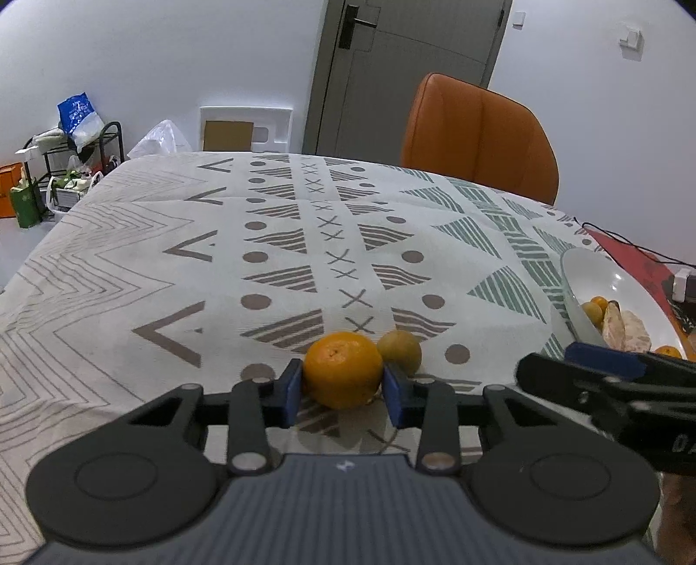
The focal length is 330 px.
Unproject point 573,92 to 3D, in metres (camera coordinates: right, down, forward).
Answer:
(0.876, -0.760, 0.830)

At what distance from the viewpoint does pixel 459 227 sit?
0.32 m

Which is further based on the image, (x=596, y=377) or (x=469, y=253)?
(x=469, y=253)

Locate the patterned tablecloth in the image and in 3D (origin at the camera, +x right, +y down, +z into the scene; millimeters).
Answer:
(174, 261), at (-123, -21, 211)

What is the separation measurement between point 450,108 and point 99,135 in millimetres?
1530

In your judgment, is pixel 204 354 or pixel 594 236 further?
pixel 594 236

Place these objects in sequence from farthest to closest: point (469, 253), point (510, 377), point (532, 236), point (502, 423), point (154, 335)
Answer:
point (532, 236)
point (469, 253)
point (510, 377)
point (154, 335)
point (502, 423)

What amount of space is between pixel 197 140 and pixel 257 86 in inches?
16.12

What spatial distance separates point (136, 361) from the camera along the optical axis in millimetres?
148

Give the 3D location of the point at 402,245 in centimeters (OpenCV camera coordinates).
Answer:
(4.9, -3.9, 27.2)

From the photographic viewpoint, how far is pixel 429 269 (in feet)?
0.84

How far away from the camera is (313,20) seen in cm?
108.5

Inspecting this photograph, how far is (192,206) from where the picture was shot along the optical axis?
10.60 inches

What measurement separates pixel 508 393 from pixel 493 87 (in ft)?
5.90

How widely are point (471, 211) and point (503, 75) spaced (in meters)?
1.47

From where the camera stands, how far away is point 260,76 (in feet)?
4.08

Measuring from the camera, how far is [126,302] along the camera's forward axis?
17.4cm

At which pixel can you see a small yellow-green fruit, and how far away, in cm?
(400, 350), 17.1 cm

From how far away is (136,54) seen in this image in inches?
39.58
